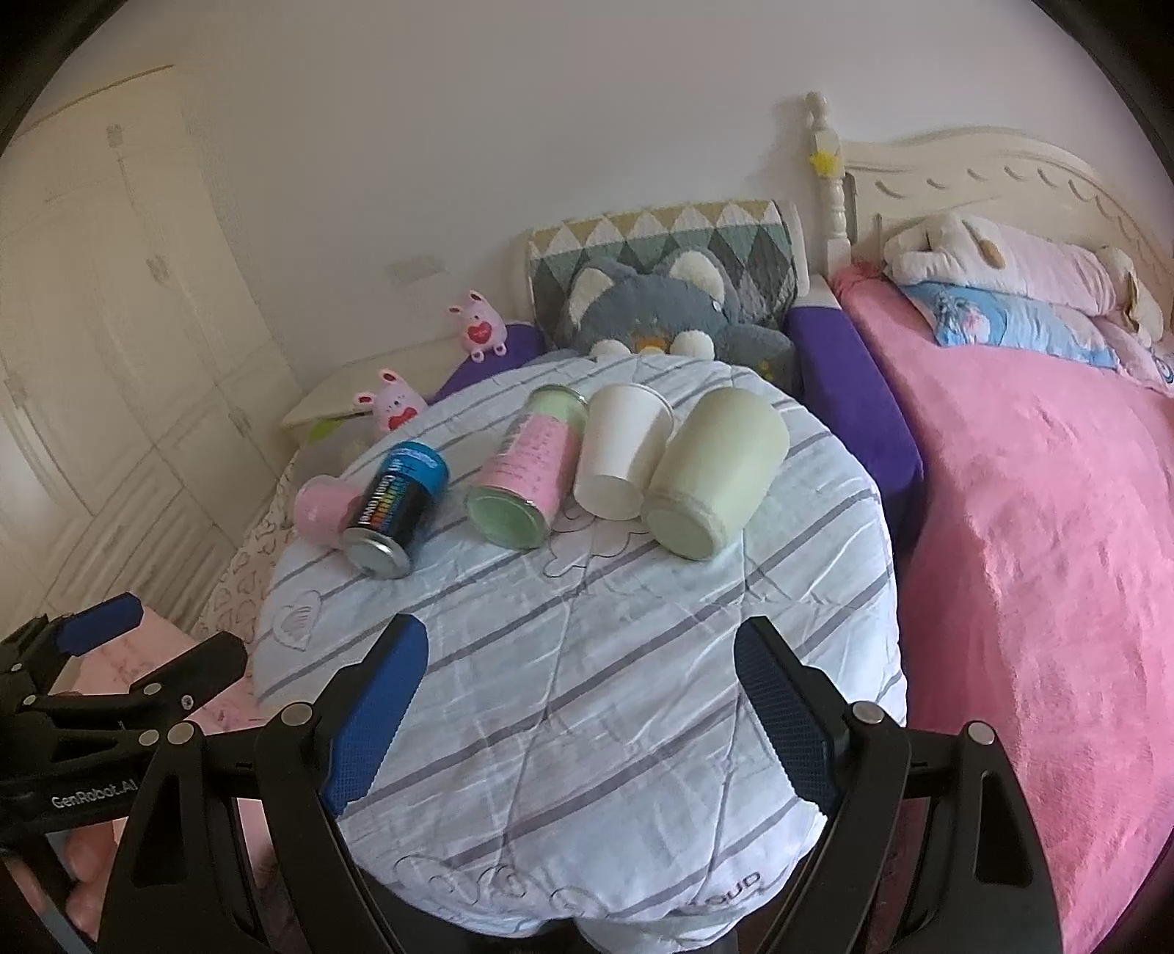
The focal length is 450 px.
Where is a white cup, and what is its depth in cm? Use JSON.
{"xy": [629, 419], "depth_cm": 32.4}
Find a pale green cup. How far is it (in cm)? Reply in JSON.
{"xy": [727, 452], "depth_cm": 26.9}
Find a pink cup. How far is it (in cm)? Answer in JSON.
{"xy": [323, 501], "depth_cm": 36.6}
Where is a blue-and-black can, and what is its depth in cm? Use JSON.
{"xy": [393, 511], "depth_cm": 33.3}
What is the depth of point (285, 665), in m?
0.304
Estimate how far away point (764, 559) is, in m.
0.275
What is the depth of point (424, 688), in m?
0.268
